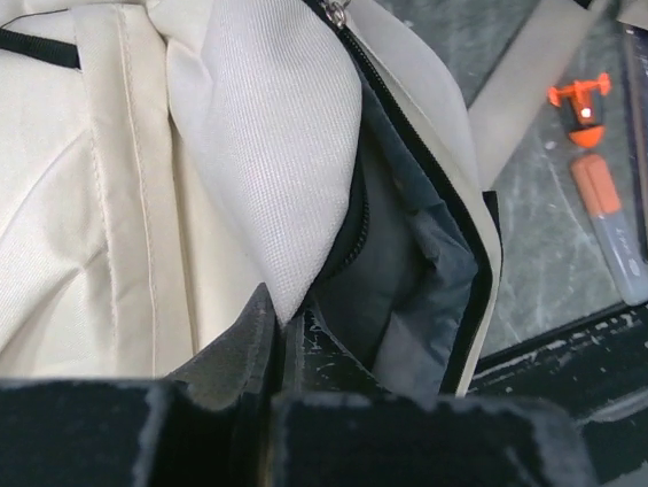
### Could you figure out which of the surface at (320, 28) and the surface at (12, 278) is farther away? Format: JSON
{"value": "surface at (12, 278)"}

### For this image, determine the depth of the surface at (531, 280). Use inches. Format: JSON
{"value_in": 15.1}

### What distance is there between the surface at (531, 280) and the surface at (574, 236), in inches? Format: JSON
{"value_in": 1.9}

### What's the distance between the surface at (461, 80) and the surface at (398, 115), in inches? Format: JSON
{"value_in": 8.1}

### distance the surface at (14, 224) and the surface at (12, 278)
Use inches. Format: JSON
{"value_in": 1.1}

